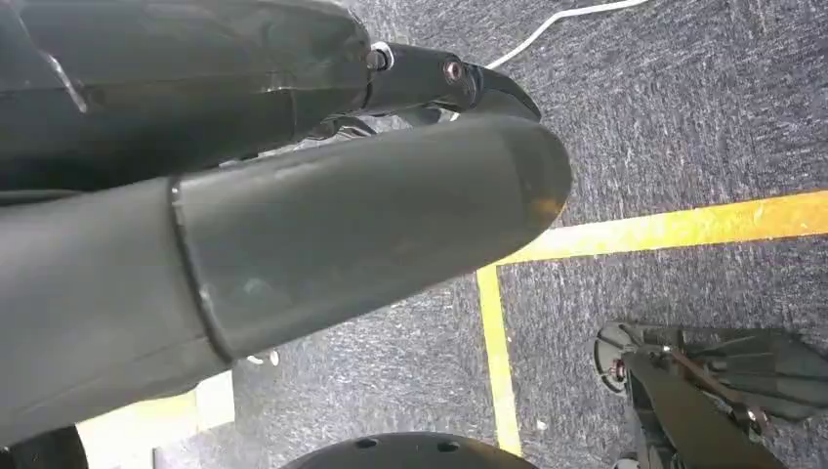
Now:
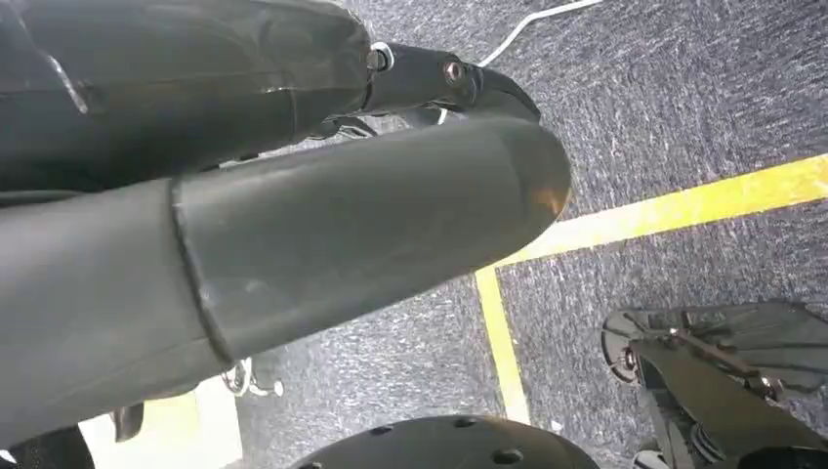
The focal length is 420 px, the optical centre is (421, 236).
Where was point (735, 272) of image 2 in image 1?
[736, 296]
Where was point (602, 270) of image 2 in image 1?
[603, 279]
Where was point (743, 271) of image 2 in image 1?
[744, 296]
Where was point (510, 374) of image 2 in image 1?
[501, 370]
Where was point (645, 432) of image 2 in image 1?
[628, 442]
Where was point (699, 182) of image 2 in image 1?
[711, 202]
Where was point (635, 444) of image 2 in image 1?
[616, 451]
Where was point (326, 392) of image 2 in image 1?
[320, 367]
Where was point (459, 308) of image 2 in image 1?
[457, 300]
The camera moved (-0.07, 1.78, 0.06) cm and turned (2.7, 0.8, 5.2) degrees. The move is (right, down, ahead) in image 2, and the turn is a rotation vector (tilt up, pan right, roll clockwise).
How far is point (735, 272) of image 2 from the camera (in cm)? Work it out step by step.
Same point in image 1: (736, 296)
Lens distortion: small
Without the rotation = (736, 296) rotated by (-2.7, -0.8, -5.2) degrees = (734, 287)
Disparity in y = 287 - 272 = 15 px
Pixels from centre = 287 - 236 = 51 px
Depth = (focal length × move down - pixels from centre × move ahead) / disparity = (420 × 1.78 - 51 × 0.06) / 15 = (747.6 - 3.06) / 15 = 744.54 / 15 = 49.6 cm
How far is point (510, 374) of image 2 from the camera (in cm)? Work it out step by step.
Same point in image 1: (501, 370)
Lens distortion: small
Without the rotation = (501, 370) rotated by (-2.7, -0.8, -5.2) degrees = (509, 384)
Disparity in y = 384 - 374 = 10 px
Pixels from centre = 384 - 236 = 148 px
Depth = (focal length × move down - pixels from centre × move ahead) / disparity = (420 × 1.78 - 148 × 0.06) / 10 = (747.6 - 8.88) / 10 = 738.72 / 10 = 73.9 cm
